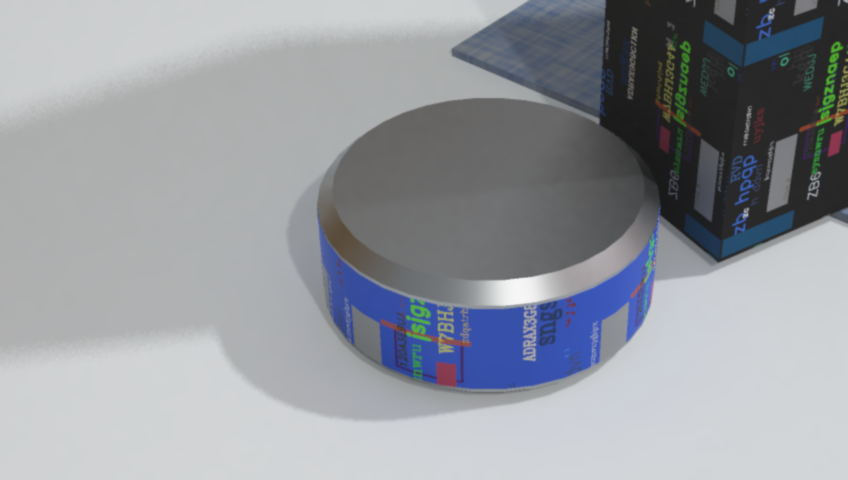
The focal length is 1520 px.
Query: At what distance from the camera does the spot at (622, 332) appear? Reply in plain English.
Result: From where the picture was taken, the spot at (622, 332) is about 14.5 inches away.
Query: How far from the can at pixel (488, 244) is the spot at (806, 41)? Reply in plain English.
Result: The actual distance between the spot at (806, 41) and the can at pixel (488, 244) is close to 3.7 inches.
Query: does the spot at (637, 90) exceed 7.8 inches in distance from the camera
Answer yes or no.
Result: yes
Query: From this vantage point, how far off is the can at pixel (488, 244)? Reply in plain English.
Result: The can at pixel (488, 244) lies at roughly 14.0 inches from the camera.
